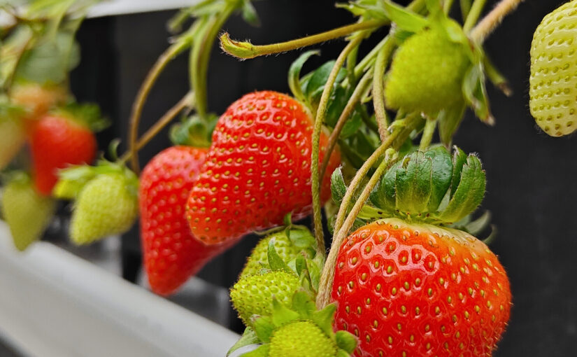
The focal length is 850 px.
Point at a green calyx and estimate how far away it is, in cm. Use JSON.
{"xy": [429, 188], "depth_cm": 18.7}
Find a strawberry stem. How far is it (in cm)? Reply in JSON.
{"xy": [317, 141], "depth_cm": 19.7}
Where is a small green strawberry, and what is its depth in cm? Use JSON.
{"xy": [427, 73], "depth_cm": 18.3}
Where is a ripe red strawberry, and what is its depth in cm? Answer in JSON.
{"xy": [255, 169], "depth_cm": 22.8}
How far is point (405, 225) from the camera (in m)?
0.191
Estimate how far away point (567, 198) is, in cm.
27.1
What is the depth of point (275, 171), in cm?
22.8
